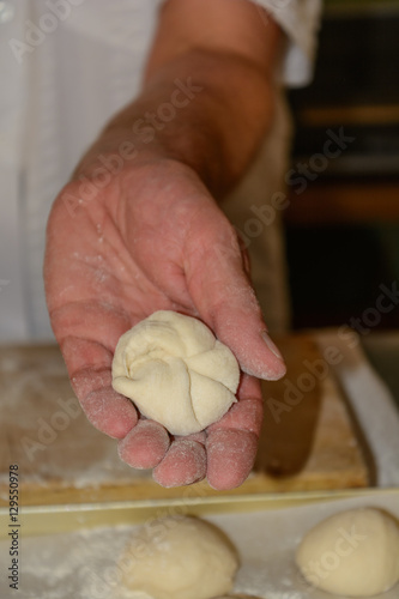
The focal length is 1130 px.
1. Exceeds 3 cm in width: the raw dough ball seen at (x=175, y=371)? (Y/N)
Y
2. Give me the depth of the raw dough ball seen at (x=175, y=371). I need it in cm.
approximately 52.0 cm
